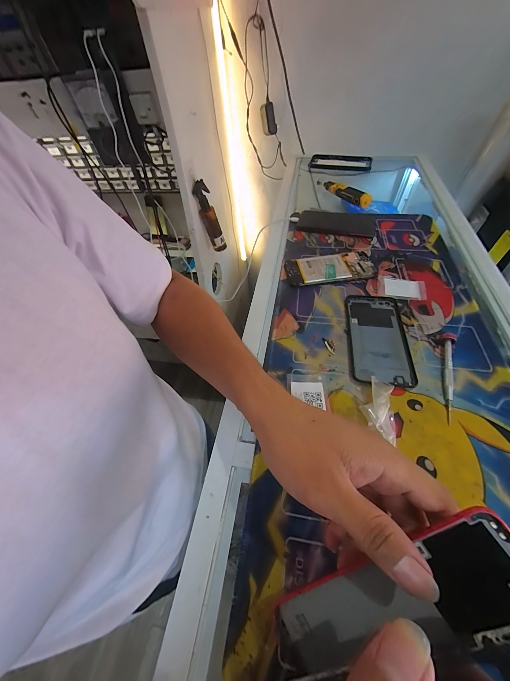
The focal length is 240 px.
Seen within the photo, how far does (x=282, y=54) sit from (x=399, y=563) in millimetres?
859

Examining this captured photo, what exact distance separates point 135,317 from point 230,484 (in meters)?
0.210

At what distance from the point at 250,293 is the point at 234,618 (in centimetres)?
109.3

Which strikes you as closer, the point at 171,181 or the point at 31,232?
the point at 31,232

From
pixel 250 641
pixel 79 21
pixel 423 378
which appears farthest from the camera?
pixel 79 21

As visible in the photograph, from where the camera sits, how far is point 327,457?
151 millimetres

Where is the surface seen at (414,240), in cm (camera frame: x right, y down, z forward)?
(30.6, -19.1, 46.5)

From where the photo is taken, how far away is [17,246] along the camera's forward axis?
153 mm

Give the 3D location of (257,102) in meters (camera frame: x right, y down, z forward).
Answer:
(0.007, -0.632, 0.647)

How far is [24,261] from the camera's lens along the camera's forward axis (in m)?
0.156

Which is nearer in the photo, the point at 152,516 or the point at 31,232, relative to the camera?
the point at 31,232

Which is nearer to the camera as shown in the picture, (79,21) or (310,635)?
(310,635)

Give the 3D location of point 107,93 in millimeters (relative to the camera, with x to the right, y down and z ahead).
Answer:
(-279, -465, 459)

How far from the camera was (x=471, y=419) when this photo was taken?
269mm

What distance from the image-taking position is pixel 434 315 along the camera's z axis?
0.357 meters

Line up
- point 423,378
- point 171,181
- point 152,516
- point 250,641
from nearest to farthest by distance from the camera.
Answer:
point 250,641 → point 152,516 → point 423,378 → point 171,181

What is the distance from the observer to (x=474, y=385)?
0.292m

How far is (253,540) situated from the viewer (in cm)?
22.2

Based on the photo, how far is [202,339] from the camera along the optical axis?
0.268m

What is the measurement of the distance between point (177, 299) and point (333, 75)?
0.586m

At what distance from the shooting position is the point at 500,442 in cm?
25.4

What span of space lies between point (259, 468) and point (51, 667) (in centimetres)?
138.3

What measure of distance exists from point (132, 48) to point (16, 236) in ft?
1.661
